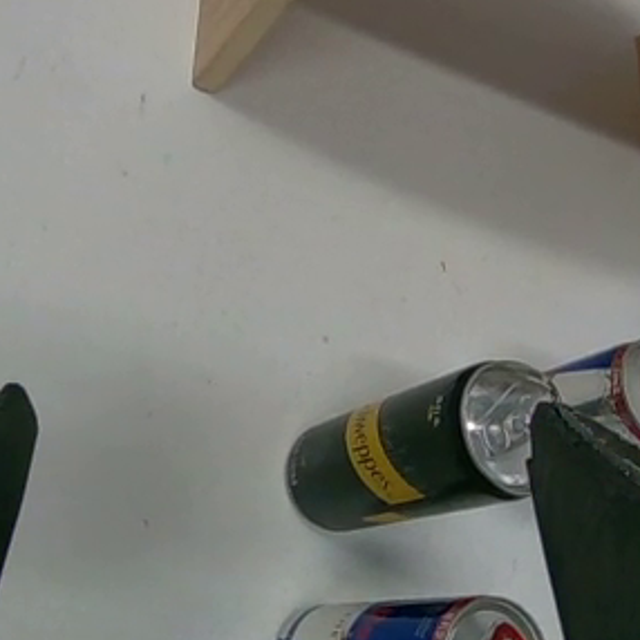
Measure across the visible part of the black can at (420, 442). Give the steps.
True span: about 5.1 cm
Endpoints: (411, 390), (434, 513)
Span in the image = sqrt((434 - 411)^2 + (513 - 390)^2) = 125 px
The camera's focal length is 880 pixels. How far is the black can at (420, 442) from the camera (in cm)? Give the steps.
Distance from the camera = focal length * true span / span in the image = 880 * 5.1 / 125 = 35.9 cm
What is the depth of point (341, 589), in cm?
44.7
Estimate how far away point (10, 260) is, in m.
0.410
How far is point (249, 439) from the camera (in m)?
0.445
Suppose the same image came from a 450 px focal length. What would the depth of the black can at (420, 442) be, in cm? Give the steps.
Distance from the camera = focal length * true span / span in the image = 450 * 5.1 / 125 = 18.4 cm
